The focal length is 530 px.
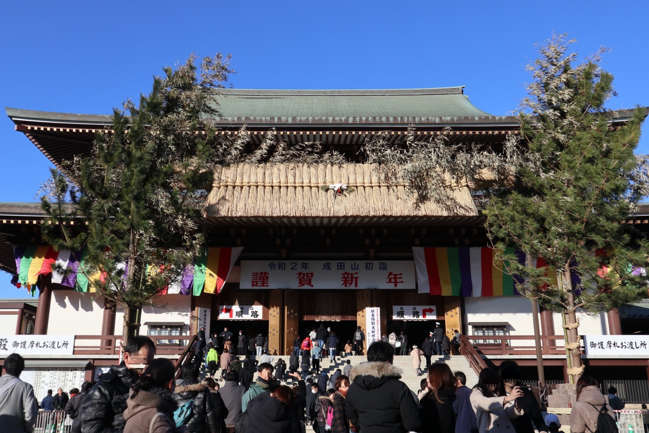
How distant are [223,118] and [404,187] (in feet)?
20.4

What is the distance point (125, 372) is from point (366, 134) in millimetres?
14259

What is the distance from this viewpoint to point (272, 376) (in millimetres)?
6586

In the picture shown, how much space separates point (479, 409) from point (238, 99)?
924 inches

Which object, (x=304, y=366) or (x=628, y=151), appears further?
(x=304, y=366)

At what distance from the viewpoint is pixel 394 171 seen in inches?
657

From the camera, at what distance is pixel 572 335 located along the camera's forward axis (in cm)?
1330

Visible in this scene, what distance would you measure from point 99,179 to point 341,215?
685 cm

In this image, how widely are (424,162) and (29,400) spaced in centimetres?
1323

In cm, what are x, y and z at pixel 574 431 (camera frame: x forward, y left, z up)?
(544, -257, -221)

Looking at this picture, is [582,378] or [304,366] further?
[304,366]

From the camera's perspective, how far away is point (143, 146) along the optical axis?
12742 millimetres

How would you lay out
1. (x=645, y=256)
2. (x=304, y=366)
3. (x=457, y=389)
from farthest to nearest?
(x=304, y=366)
(x=645, y=256)
(x=457, y=389)

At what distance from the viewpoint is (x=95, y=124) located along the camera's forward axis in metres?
16.5

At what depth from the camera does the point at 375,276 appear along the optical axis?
18641 millimetres

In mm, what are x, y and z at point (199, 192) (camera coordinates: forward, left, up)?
(17672, 4175, 796)

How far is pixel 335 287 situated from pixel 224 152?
6004 mm

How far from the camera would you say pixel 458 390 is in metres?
5.14

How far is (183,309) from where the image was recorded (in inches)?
714

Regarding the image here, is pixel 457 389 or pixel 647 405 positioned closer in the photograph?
pixel 457 389

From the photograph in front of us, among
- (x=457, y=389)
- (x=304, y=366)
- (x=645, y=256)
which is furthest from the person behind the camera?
(x=304, y=366)

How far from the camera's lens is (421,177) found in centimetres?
1631

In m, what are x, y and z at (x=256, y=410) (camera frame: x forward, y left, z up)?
(5.15, 0.66, -1.89)
